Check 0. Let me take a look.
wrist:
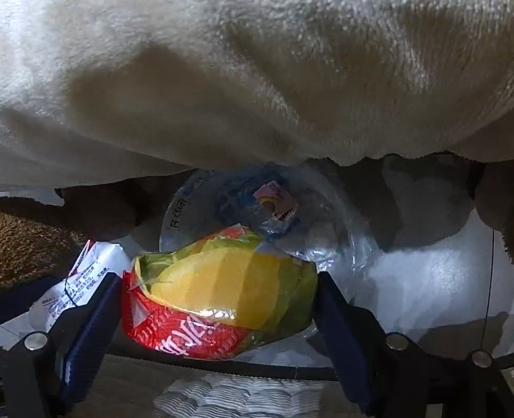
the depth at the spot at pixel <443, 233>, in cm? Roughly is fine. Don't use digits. Forty-three centimetres.
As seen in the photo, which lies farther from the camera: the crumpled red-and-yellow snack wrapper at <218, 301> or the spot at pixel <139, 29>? The crumpled red-and-yellow snack wrapper at <218, 301>.
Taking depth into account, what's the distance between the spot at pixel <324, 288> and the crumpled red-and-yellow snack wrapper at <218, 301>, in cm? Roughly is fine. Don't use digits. Four centimetres.
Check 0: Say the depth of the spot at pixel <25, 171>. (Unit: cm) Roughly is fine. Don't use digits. Fifteen centimetres.
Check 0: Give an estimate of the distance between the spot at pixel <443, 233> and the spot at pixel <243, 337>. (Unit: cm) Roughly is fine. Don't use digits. Forty-four centimetres.
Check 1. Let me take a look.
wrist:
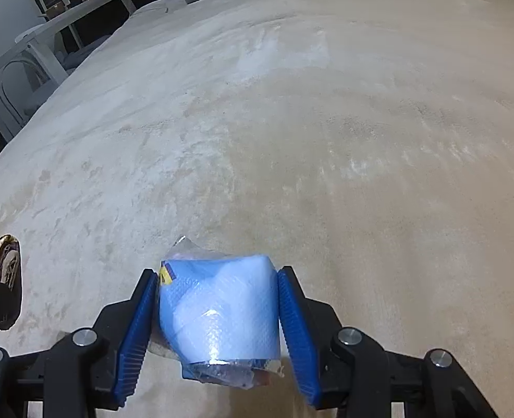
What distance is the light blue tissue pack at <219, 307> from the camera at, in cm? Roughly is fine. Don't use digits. Ten centimetres.
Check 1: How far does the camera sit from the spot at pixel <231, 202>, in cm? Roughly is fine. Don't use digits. Twenty-six centimetres.
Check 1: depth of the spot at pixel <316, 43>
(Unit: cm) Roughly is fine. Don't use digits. Forty-three centimetres.
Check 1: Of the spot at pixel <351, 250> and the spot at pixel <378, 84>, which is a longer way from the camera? The spot at pixel <378, 84>.
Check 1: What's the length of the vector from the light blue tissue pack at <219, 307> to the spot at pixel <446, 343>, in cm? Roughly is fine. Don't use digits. Fifteen centimetres.
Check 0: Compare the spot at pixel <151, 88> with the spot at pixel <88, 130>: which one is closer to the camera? The spot at pixel <151, 88>.
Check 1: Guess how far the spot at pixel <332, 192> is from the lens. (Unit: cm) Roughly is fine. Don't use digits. Twenty-five centimetres.
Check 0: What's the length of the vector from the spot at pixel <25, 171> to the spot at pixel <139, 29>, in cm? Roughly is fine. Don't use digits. Fourteen centimetres.
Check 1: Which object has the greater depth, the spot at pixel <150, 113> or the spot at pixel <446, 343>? The spot at pixel <150, 113>.
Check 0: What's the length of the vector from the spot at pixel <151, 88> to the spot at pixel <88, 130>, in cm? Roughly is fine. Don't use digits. Four centimetres.
